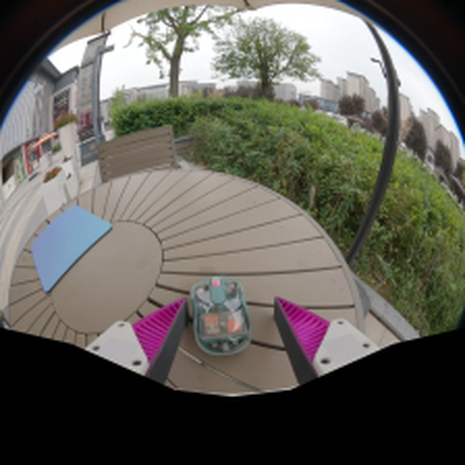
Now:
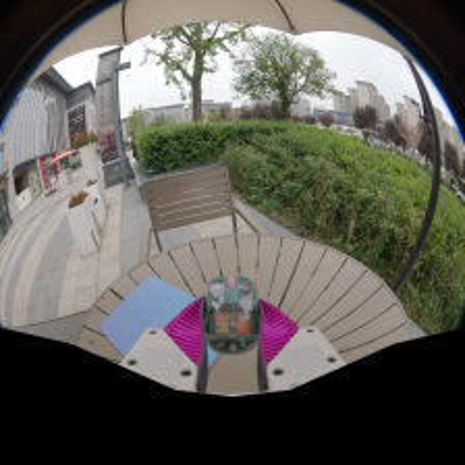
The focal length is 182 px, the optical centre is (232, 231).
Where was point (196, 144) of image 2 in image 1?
[166, 118]
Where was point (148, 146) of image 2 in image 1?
[120, 121]
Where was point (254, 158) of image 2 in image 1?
[219, 129]
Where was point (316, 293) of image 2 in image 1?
[199, 209]
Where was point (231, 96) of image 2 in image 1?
[211, 75]
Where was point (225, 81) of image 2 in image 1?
[206, 61]
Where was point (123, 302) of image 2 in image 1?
[49, 225]
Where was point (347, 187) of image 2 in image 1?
[311, 156]
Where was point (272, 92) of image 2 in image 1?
[253, 72]
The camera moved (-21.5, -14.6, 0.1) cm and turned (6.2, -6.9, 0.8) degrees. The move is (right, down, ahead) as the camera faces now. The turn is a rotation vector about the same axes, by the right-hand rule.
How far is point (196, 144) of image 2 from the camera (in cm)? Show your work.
Same point in image 1: (166, 118)
Lens distortion: too large to triangulate
Depth by eye: about 303.2 cm
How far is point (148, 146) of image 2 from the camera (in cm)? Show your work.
Same point in image 1: (120, 121)
Lens distortion: too large to triangulate
Depth by eye: about 263.7 cm
